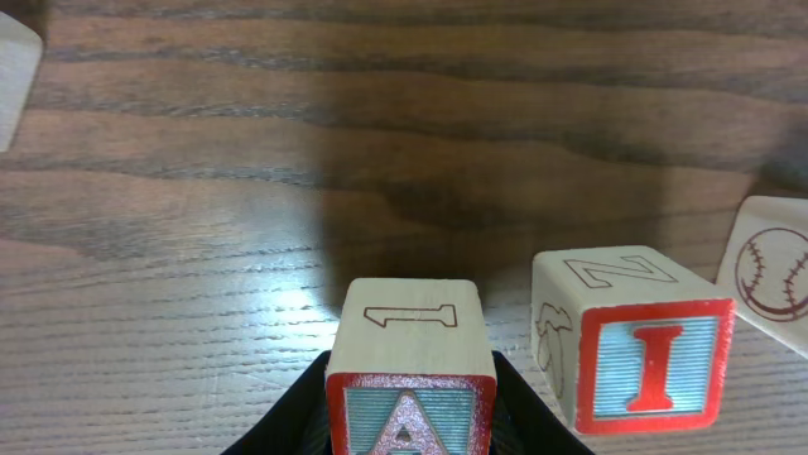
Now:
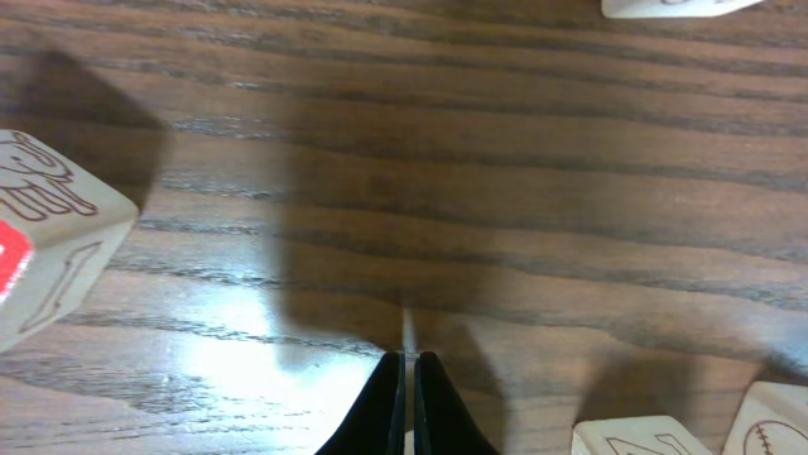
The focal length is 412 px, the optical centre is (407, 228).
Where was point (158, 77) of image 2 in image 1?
out of view
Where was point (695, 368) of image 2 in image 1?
[670, 184]
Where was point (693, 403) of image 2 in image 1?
[672, 227]
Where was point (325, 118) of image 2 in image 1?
out of view
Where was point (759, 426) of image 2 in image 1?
[753, 240]
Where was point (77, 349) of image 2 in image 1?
[18, 196]
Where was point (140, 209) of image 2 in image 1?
[44, 39]
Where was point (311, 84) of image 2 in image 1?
out of view
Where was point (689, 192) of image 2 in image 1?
out of view
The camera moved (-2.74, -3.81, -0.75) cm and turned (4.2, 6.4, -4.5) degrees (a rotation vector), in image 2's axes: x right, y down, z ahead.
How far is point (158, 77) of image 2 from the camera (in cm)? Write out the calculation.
Same point in image 1: out of view, so can't triangulate
Depth ≈ 8.7 cm
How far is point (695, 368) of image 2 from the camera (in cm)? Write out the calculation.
Same point in image 1: (670, 184)
Lens distortion: small
With the camera's turn undone = (670, 184) rotated by (-4.2, -6.4, 4.5) degrees = (610, 234)
Parallax in y = 234 − 368 = -134 px
Pixels from centre = 234 − 228 = 6 px
Depth = (focal length × move down − pixels from centre × move ahead) ÷ parallax = (412 × (-3.81) − 6 × (-0.75)) ÷ (-134) = (-1569.72 − (-4.5)) ÷ (-134) = -1565.22 ÷ (-134) = 11.7 cm
